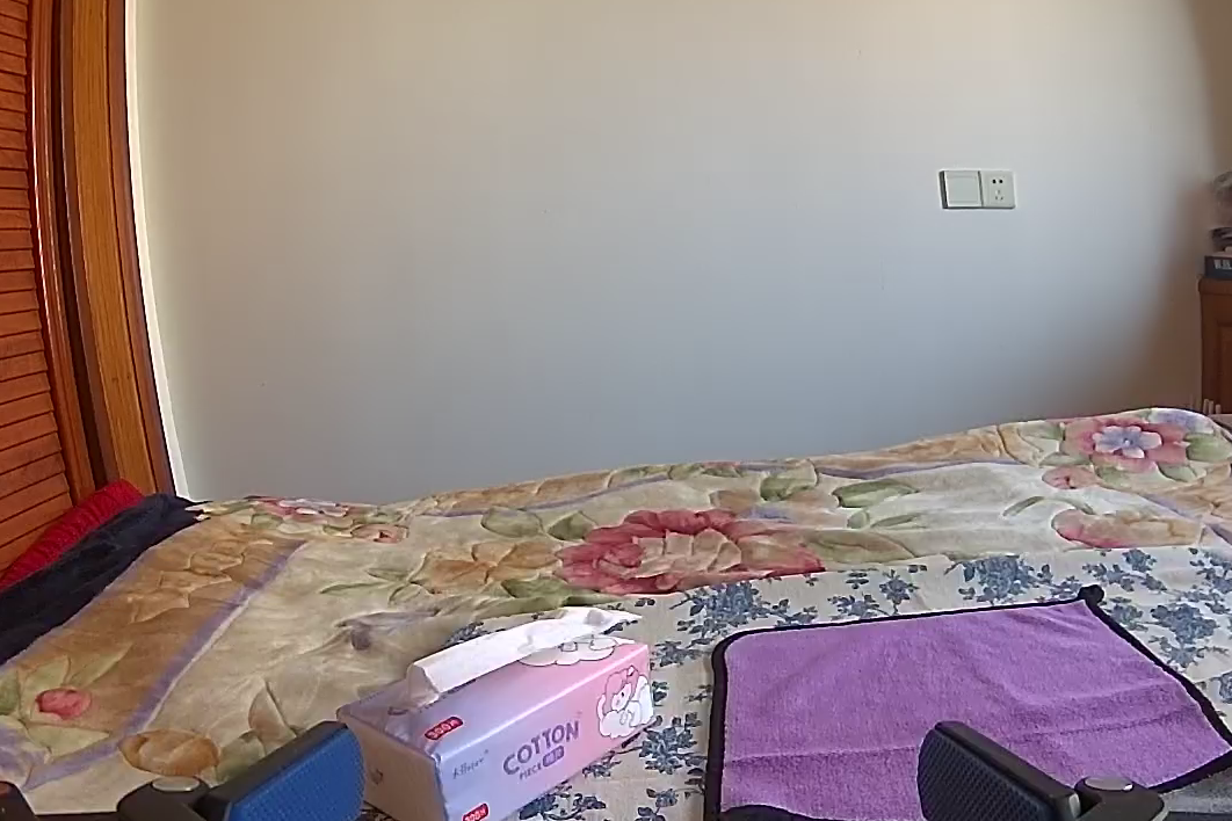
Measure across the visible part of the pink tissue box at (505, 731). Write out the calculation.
Actual size ≈ 7.1 cm
Opposite edges: (491, 670), (523, 805)
Apparent size = √((523 − 491)² + (805 − 670)²) = 139 px
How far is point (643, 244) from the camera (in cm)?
177.8
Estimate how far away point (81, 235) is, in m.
0.86
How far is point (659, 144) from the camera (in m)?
1.72
